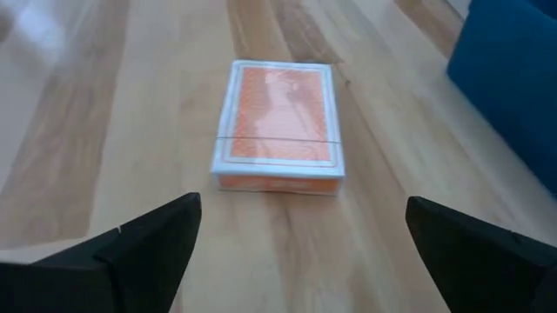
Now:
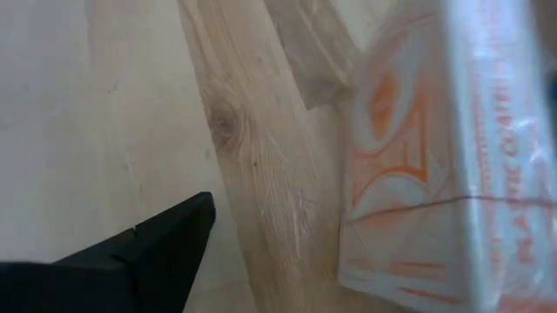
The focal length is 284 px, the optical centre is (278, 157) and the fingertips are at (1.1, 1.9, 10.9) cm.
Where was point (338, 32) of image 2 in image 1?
[319, 38]
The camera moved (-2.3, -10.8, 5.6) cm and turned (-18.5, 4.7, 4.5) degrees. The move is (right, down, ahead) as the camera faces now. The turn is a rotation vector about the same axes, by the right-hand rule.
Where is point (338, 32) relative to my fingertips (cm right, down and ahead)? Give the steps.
Match in image 1: (319, 38)
Lens distortion: small
With the camera's turn undone = (319, 38) rotated by (18.5, -4.7, -4.5) degrees = (286, -93)
Shift in y = -93 − 32 = -125 px
Pixels from centre = -93 − 157 = -250 px
Depth = (focal length × move down − pixels from centre × move ahead) ÷ shift = (284 × (-10.8) − (-250) × 5.6) ÷ (-125) = (-3067.2 − (-1400)) ÷ (-125) = -1667.2 ÷ (-125) = 13.3 cm
Right of the camera = (x − centre x) × depth ÷ focal length = (338 − 278) × 13.3 ÷ 284 = 2.8 cm
Down from the camera = (y − centre y) × depth ÷ focal length = (32 − 157) × 13.3 ÷ 284 = -5.9 cm
Offset = (right, down, depth) − fingertips = (2.8, -5.9, 13.3) − (1.1, 1.9, 10.9) = (1.7, -7.8, 2.4) cm
If I closed now, would that point be between the fingertips? no
